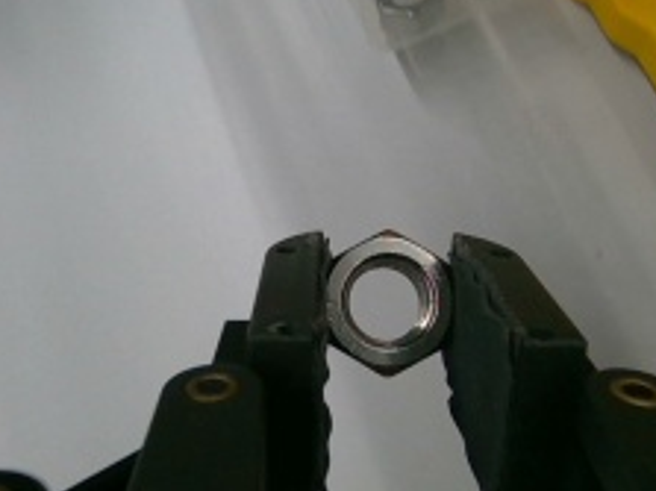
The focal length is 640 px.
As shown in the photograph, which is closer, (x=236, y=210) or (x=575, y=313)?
(x=575, y=313)

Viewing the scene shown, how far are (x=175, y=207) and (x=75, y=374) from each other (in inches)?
2.54

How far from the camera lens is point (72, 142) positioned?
0.236 meters

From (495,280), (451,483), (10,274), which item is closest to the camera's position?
(495,280)

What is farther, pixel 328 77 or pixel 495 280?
pixel 328 77

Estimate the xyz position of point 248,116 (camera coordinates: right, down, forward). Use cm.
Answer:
(-2.8, -4.6, 22.7)

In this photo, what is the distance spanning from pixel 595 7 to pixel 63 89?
19.4 centimetres

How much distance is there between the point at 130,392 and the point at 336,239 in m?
0.082

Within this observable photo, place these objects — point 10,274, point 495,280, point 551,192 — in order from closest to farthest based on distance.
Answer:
1. point 495,280
2. point 551,192
3. point 10,274

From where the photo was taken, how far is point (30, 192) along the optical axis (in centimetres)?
23.2

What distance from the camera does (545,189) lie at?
0.663 feet

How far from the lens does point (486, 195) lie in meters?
0.204

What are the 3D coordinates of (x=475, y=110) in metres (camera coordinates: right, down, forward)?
(0.049, -0.045, 0.214)

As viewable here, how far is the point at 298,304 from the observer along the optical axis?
0.083 metres

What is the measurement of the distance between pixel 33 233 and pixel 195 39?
0.306ft

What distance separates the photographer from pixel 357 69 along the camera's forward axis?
22.6 cm

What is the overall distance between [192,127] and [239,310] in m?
0.071

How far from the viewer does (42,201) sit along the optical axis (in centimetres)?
23.1

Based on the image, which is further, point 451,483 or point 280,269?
point 451,483

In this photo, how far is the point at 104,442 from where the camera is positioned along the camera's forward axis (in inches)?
7.89

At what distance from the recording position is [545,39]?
218mm

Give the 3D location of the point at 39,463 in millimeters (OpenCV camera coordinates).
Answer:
(-92, 69, 202)

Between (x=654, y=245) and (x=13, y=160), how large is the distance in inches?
8.81
